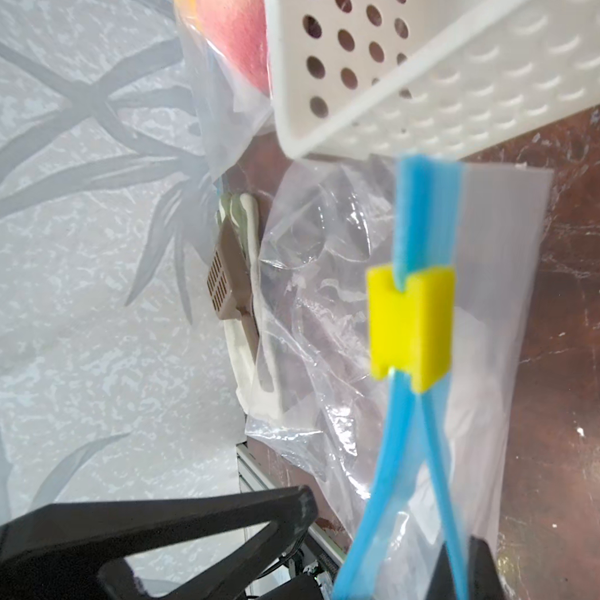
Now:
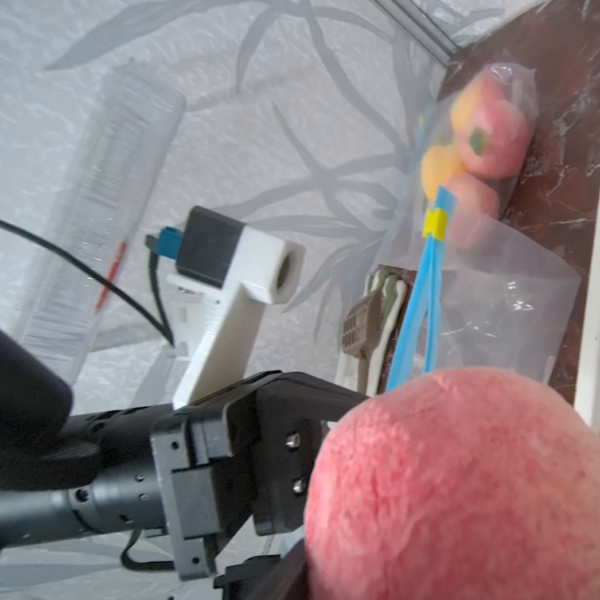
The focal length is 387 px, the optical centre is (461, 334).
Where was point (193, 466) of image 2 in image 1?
out of view
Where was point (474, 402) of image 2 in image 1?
moved
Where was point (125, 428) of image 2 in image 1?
moved
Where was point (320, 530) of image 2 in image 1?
moved
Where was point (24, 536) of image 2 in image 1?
moved
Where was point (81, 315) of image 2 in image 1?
out of view
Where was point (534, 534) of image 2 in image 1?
moved
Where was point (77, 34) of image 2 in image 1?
out of view
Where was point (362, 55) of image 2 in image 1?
out of view
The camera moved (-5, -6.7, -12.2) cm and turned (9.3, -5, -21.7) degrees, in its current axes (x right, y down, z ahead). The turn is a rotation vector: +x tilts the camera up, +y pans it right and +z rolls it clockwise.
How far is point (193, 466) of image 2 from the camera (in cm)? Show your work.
Same point in image 1: out of view, so can't triangulate
Depth by eye ≈ 15.5 cm
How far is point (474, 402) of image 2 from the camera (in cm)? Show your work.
Same point in image 1: it moved, so can't triangulate
Depth by eye ≈ 7.6 cm
